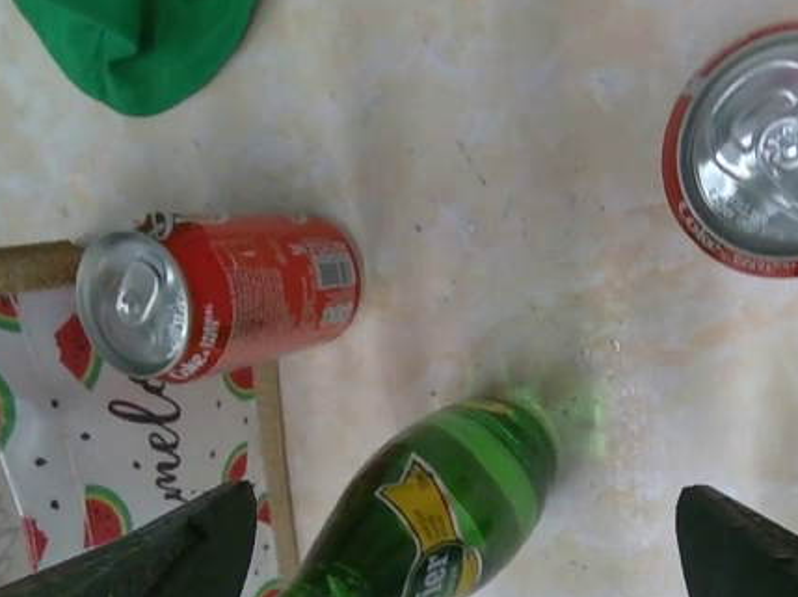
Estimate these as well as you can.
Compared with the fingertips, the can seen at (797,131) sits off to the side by 8.0cm to the right.
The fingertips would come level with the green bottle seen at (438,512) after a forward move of 4.3cm.
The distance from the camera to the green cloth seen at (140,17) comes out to 34.0cm.
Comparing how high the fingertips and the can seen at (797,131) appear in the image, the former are lower.
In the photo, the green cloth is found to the left of the gripper.
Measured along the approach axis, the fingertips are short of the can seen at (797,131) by 8.0cm.
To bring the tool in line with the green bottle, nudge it left.
